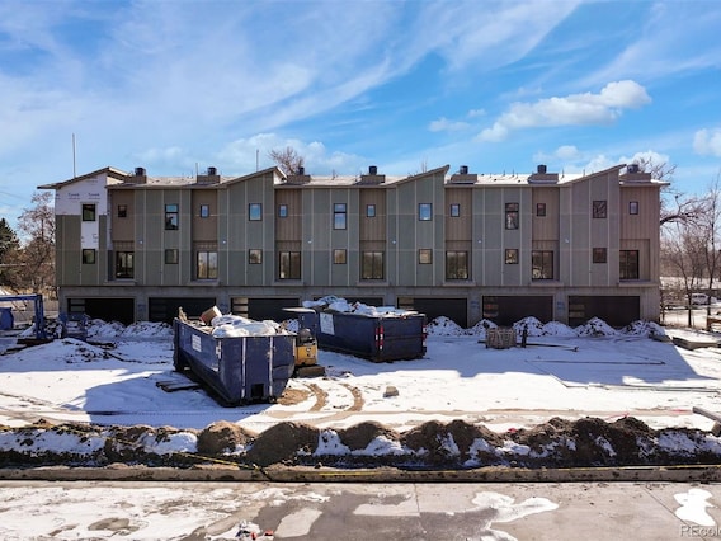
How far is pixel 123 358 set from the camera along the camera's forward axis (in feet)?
64.7

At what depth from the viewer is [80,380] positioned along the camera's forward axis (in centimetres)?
1536

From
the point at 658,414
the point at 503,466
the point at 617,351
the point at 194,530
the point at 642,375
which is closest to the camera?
the point at 194,530

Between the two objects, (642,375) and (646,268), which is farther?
(646,268)

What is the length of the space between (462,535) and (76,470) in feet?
17.9

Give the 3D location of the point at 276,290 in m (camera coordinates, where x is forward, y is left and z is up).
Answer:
(30.22, 4.82, -1.12)

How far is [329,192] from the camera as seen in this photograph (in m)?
30.6

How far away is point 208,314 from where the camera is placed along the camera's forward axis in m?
16.4

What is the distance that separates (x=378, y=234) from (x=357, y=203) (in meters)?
2.16

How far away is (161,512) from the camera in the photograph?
6.36 metres

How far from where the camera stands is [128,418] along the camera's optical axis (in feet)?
36.5

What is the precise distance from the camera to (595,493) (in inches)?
277

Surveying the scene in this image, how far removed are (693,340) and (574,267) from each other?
7.45m

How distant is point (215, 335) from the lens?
12530 millimetres

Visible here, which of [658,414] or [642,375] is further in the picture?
[642,375]

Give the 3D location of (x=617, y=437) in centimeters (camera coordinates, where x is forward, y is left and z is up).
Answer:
(831, -400, -260)

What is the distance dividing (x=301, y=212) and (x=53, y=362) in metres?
15.9

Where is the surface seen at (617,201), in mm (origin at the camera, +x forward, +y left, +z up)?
(30079, -14488, 3902)

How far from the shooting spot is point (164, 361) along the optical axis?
19.1 metres

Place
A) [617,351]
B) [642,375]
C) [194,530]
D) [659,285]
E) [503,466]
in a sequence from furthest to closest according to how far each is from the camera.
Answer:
1. [659,285]
2. [617,351]
3. [642,375]
4. [503,466]
5. [194,530]

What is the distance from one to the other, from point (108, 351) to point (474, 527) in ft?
61.1

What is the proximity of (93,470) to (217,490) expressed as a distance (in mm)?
1958
